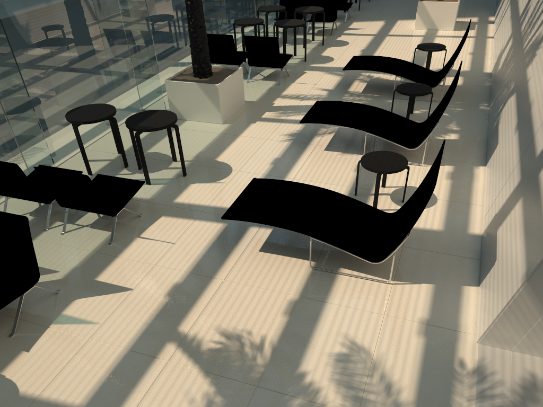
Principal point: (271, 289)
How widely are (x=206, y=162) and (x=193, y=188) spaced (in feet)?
2.53

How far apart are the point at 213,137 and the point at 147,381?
4887mm

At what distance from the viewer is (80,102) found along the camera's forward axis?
23.2ft

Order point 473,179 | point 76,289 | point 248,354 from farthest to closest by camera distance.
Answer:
1. point 473,179
2. point 76,289
3. point 248,354

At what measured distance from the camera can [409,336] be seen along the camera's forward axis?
4.08m

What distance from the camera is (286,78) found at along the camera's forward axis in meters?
9.62

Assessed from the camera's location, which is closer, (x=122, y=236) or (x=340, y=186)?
(x=122, y=236)

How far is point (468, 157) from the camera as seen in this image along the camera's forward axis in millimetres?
6627

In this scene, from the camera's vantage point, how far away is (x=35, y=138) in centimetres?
599

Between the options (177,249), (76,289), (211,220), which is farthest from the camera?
(211,220)

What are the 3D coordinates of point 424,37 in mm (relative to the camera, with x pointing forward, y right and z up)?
(11662, 3859, 6350)

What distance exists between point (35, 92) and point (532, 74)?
6.48 meters

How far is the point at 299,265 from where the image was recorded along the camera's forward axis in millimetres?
4886

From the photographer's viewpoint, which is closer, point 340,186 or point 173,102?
point 340,186

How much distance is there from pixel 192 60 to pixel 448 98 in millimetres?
4270

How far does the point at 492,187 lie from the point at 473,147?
1632 millimetres

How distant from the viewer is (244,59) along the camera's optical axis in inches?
383

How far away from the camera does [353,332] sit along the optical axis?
163 inches

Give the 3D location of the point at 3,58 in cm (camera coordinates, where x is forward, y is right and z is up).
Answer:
(536, -310, 268)

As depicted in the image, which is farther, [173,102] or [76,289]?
[173,102]

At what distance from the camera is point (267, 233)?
5.35 meters

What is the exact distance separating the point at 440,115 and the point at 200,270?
147 inches

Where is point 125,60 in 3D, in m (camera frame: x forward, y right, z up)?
(7.81, -2.47, 3.88)
